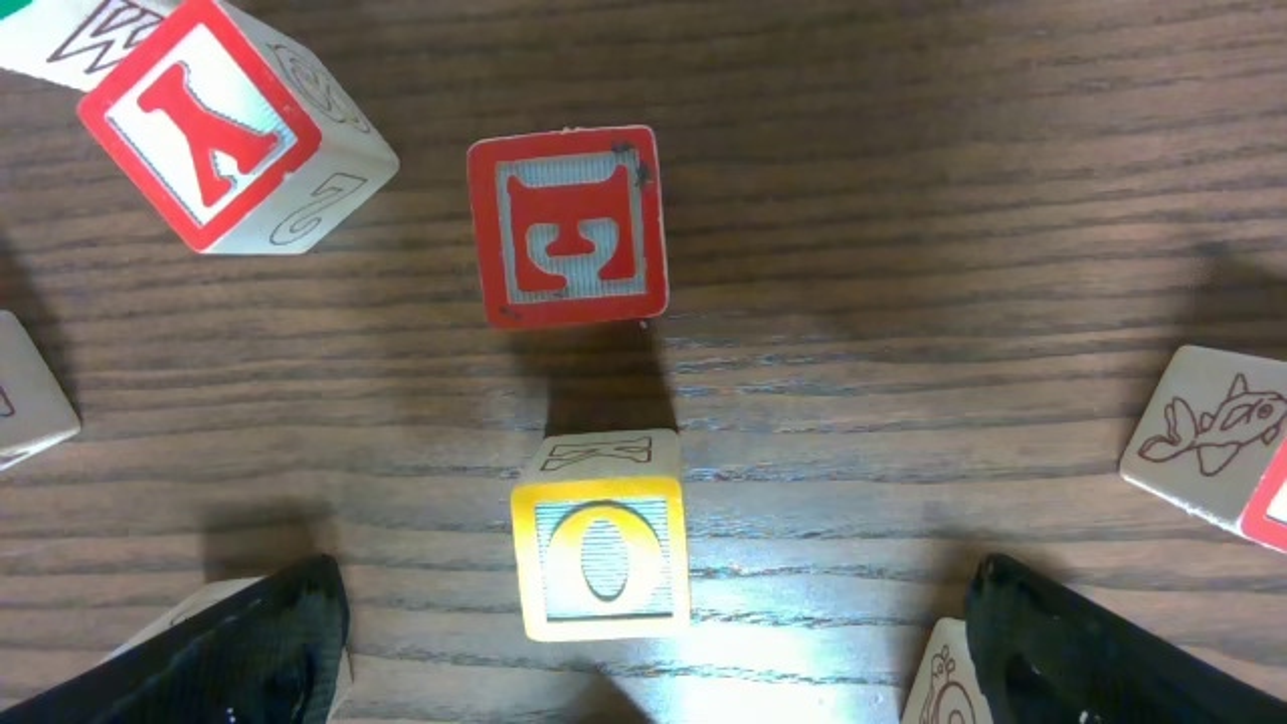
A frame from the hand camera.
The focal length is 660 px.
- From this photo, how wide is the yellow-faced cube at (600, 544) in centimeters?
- ~2.8 cm
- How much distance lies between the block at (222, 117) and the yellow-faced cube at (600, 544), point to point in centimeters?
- ~9.1 cm
